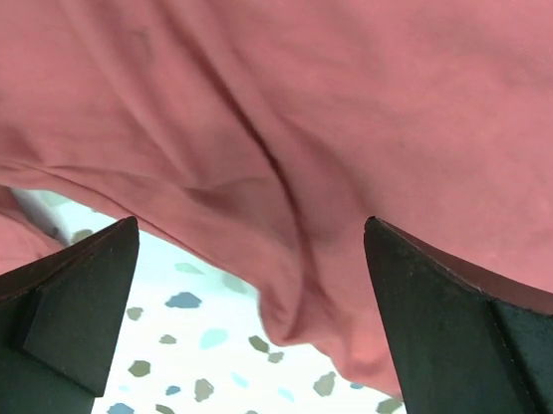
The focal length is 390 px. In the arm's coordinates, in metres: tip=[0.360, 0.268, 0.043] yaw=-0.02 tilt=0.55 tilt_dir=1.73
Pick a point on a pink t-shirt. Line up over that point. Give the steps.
Pink t-shirt: pixel (253, 95)
Going straight down, the gripper lands at: (258, 198)
Error right in the picture: about -0.001 m
Error up in the picture: about 0.047 m
Picture right, in the arm's axes = (cos(yaw), sin(yaw)) = (cos(-0.02), sin(-0.02)) = (1.000, -0.020)
Picture up, in the arm's axes = (-sin(yaw), cos(yaw)) = (0.020, 1.000)
Move = error right * picture right + error up * picture up = -0.001 * (1.000, -0.020) + 0.047 * (0.020, 1.000) = (0.000, 0.047) m
New position = tip + move = (0.360, 0.268) + (0.000, 0.047) = (0.360, 0.315) m
Length of the move = sqrt(0.000^2 + 0.047^2) = 0.047 m
Lined up before the move (within 0.02 m)? 0.047 >= 0.02, so no
